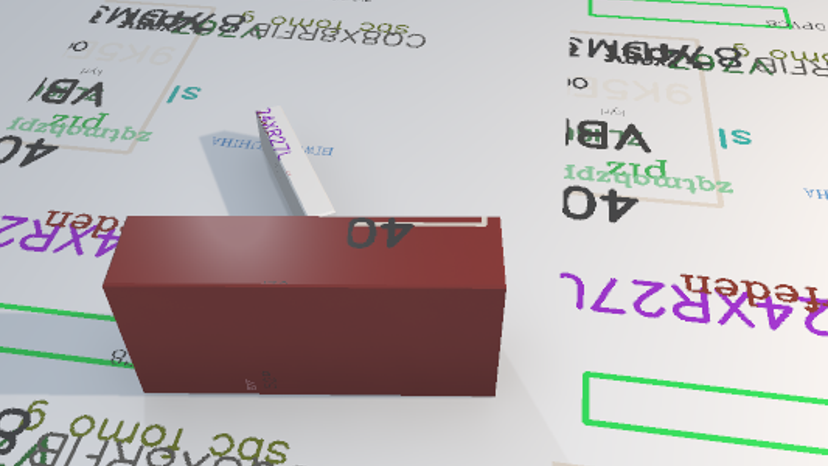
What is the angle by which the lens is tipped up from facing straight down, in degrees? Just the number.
46
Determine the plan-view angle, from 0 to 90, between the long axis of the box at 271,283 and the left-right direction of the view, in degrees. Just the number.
1
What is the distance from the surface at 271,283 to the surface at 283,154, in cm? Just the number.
12.5
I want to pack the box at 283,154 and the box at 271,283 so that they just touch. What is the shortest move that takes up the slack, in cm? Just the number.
4.0
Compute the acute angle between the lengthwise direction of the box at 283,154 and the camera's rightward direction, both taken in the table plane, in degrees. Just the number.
67
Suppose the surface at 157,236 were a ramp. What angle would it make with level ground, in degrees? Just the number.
0
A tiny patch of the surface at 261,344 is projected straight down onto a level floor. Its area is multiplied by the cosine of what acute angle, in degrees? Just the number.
90
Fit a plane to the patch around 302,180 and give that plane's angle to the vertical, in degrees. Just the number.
89
